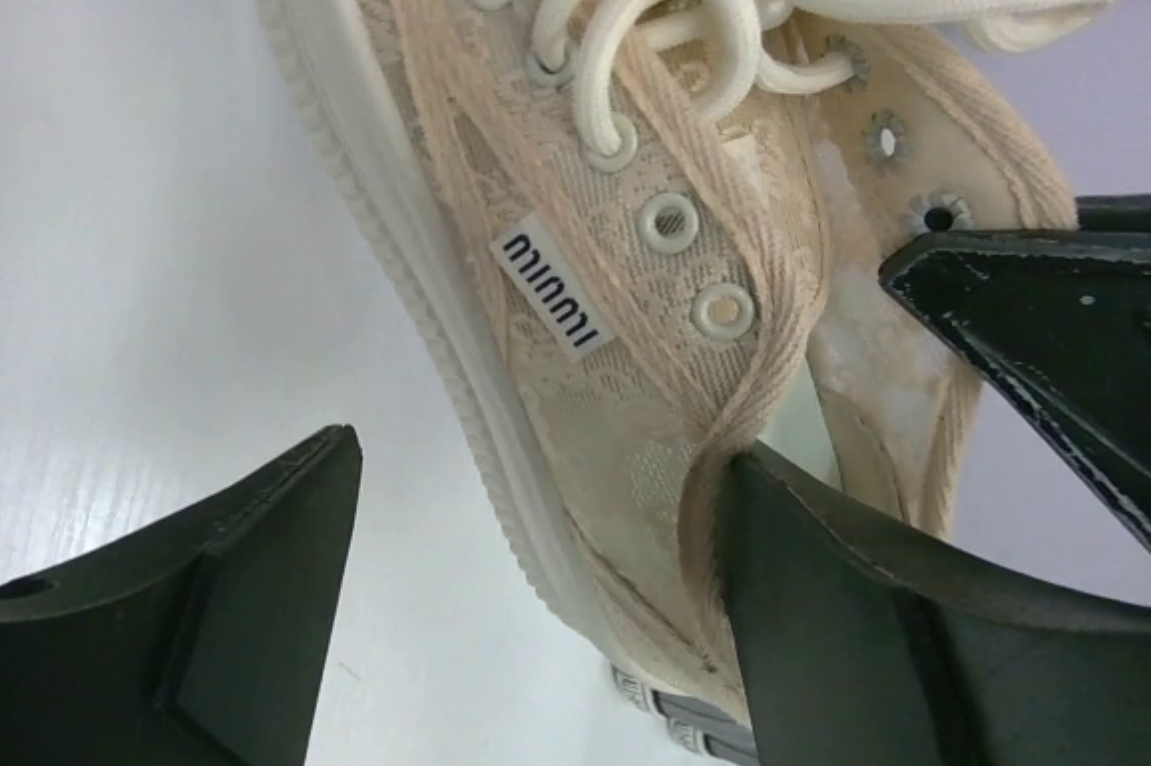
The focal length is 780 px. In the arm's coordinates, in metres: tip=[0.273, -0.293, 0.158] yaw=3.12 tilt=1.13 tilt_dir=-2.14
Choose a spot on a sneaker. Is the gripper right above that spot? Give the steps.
Sneaker: at (630, 180)
Where the gripper would land: (528, 445)
Gap right in the picture ≈ -0.012 m (measured in the arm's xy plane; from this camera angle, the point appears right of the landing spot)
Gap up in the picture ≈ 0.044 m
Picture right, in the arm's axes = (cos(yaw), sin(yaw)) = (cos(3.12), sin(3.12)) = (-1.000, 0.022)
Picture up, in the arm's axes = (-sin(yaw), cos(yaw)) = (-0.022, -1.000)
Move = gap right × picture right + gap up × picture up = -0.012 × (-1.000, 0.022) + 0.044 × (-0.022, -1.000) = (0.011, -0.044) m
Goal = tip + move = (0.273, -0.293) + (0.011, -0.044) = (0.284, -0.337) m
Distance to move = √(0.011² + (-0.044)²) = 0.045 m
Lined up (within 0.02 m)? 0.045 ≥ 0.02, so no
